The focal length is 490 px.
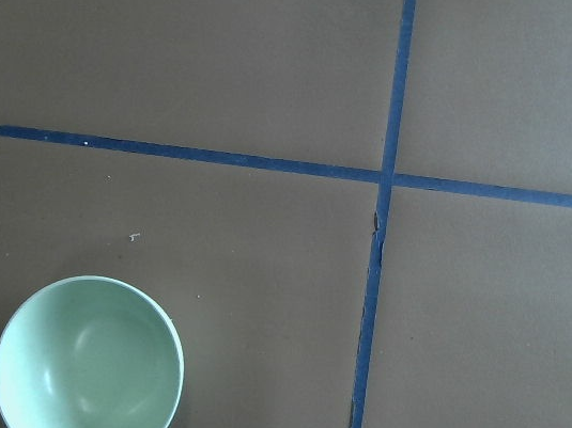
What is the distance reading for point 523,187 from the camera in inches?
15.50

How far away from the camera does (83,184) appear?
414 millimetres

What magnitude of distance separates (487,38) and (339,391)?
1.012 feet

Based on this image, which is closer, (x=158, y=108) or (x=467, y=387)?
(x=467, y=387)

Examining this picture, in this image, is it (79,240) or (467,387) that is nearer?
(467,387)

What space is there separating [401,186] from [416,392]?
16.3cm

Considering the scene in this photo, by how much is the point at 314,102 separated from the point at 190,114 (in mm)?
103

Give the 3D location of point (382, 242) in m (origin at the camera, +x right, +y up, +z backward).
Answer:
(0.077, -0.023, -0.396)

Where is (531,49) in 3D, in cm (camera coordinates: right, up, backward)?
(19.9, 13.3, -40.3)

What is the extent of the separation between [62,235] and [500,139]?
0.367 m

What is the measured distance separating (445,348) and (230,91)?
271 millimetres

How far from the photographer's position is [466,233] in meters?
0.393

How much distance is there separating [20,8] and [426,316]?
16.93 inches

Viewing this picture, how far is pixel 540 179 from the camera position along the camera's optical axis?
0.394 metres

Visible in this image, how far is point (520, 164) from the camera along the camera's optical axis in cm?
39.5

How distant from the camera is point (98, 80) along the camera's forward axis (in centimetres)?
42.1

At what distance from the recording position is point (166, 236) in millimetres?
406

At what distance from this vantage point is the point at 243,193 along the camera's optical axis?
0.406m

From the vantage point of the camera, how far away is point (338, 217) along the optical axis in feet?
1.311

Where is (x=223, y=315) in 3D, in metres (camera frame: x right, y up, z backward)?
(-0.050, -0.082, -0.398)
